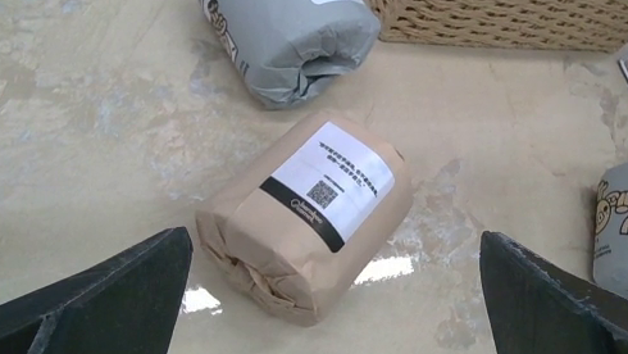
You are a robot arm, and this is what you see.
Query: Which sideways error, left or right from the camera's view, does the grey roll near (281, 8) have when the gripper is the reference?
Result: left
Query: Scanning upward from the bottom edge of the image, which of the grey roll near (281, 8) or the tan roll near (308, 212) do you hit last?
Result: the grey roll
